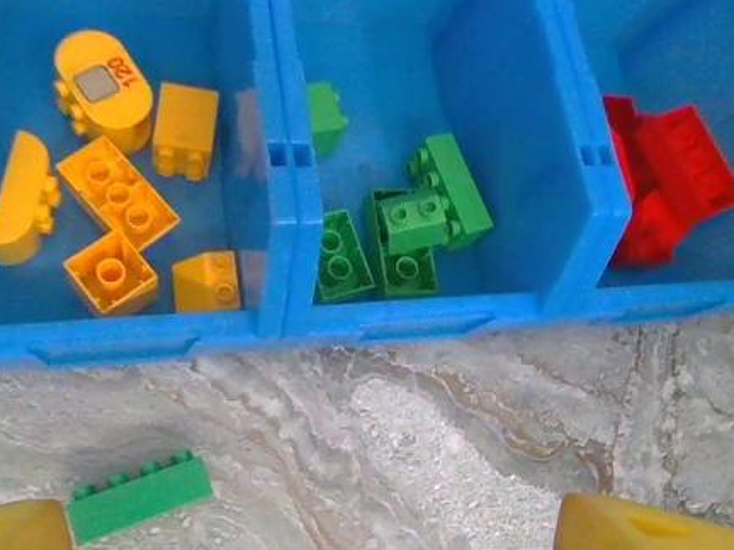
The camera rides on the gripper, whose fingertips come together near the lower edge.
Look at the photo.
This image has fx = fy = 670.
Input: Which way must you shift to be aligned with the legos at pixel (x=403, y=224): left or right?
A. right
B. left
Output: A. right
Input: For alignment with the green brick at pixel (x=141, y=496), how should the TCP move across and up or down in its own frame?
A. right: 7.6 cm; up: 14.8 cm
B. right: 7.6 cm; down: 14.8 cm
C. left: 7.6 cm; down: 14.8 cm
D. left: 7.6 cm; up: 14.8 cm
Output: C. left: 7.6 cm; down: 14.8 cm
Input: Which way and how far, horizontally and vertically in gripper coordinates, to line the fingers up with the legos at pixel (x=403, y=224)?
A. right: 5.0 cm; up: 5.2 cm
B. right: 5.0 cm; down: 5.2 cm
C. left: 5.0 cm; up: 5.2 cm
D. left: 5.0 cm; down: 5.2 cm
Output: B. right: 5.0 cm; down: 5.2 cm
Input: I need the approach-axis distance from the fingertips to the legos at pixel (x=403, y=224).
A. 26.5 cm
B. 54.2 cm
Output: A. 26.5 cm
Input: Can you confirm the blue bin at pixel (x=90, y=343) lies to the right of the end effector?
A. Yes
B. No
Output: B. No
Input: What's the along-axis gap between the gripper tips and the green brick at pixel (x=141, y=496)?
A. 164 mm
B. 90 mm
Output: A. 164 mm
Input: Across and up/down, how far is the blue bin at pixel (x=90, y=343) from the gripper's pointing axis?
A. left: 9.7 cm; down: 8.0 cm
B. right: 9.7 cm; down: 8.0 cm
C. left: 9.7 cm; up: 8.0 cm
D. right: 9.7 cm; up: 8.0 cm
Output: A. left: 9.7 cm; down: 8.0 cm
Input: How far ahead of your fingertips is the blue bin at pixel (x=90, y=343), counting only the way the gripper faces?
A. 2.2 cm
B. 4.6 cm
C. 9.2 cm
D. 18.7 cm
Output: D. 18.7 cm
